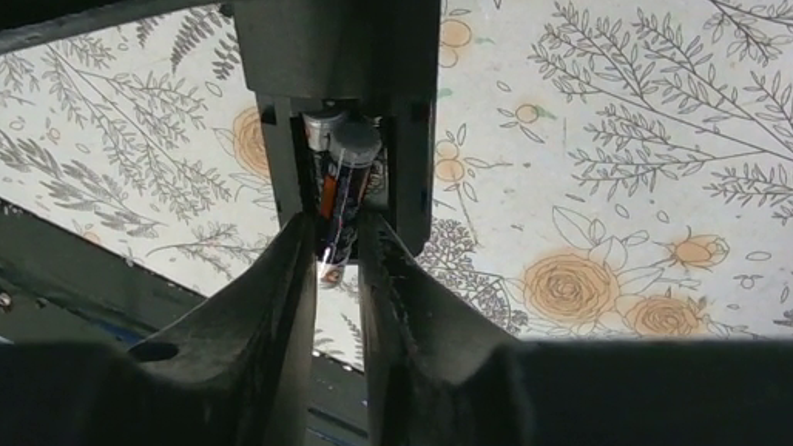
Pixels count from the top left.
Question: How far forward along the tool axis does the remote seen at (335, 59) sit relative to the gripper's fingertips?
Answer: 0.7cm

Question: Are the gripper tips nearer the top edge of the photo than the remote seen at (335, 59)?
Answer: no

